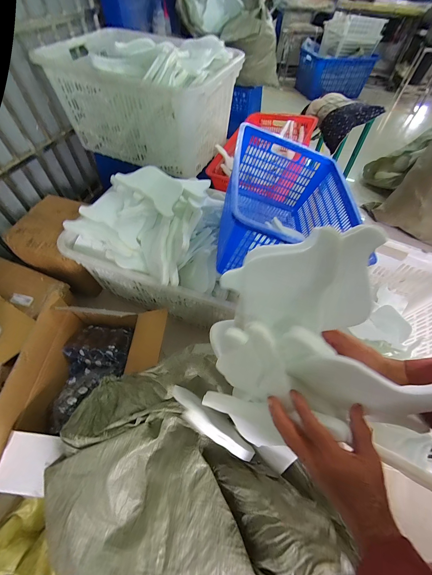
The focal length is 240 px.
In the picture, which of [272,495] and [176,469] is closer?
[272,495]

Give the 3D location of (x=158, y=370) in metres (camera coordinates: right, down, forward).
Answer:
(-0.142, 0.204, 0.585)

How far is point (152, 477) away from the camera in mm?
507

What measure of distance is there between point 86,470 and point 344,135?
1.873 meters

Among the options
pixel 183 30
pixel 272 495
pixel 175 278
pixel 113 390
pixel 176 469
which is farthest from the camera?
pixel 183 30

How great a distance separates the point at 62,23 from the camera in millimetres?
1093

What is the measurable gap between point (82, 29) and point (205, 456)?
193.4 cm

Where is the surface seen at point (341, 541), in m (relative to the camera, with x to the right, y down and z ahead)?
(0.188, 0.382, 0.360)

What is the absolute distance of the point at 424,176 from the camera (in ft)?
4.195

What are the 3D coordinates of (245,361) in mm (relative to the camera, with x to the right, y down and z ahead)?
(47, 116, 375)

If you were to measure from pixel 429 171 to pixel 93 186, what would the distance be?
6.456 ft

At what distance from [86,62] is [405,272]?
1.514 meters

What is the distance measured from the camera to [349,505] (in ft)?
0.930

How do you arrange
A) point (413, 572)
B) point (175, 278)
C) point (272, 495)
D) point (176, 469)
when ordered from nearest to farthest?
point (413, 572), point (272, 495), point (176, 469), point (175, 278)

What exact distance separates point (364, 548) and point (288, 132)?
167.4cm

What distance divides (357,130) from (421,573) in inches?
82.41

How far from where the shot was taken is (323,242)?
12.51 inches

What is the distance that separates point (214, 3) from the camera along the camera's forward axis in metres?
1.566

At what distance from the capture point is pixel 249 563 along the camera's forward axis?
42.4 centimetres

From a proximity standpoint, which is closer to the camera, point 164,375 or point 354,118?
point 164,375

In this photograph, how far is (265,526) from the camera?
0.445m

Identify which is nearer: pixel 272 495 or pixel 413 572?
pixel 413 572

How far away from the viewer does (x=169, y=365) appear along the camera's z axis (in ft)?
1.853
